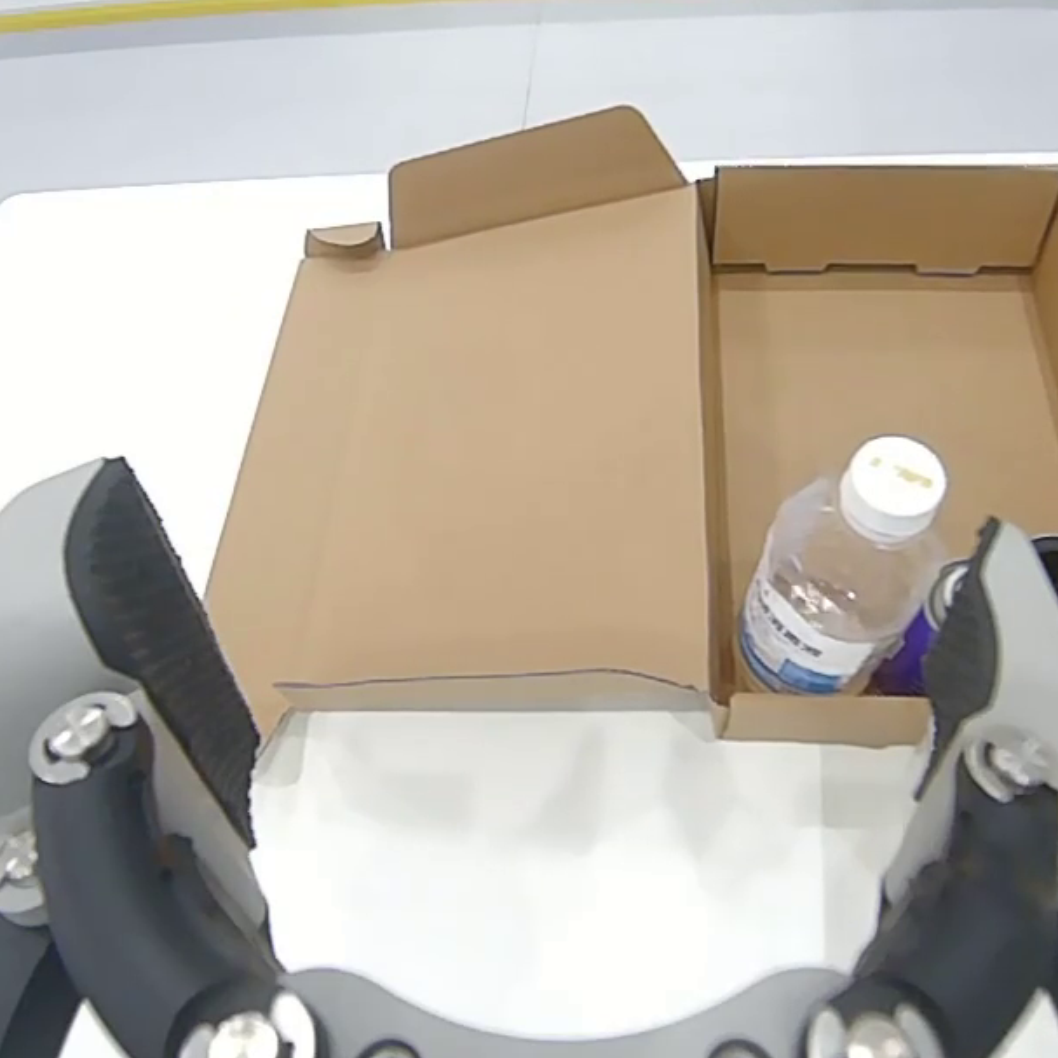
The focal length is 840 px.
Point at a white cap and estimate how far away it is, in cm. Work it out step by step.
Pixel: (896, 478)
Endpoints: (868, 537), (916, 442)
Apparent span = sqrt((916 - 868)^2 + (537 - 442)^2) = 106 px
True span ≈ 3.4 cm
Distance from the camera = focal length * true span / apparent span = 840 * 3.4 / 106 = 26.9 cm
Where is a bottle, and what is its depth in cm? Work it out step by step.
Pixel: (849, 562)
Endpoints: (774, 523), (916, 610)
Apparent span = sqrt((916 - 774)^2 + (610 - 523)^2) = 167 px
True span ≈ 5.9 cm
Distance from the camera = focal length * true span / apparent span = 840 * 5.9 / 167 = 29.7 cm
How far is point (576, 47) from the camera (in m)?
1.972
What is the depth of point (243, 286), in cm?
56.2
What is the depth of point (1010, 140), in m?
1.735
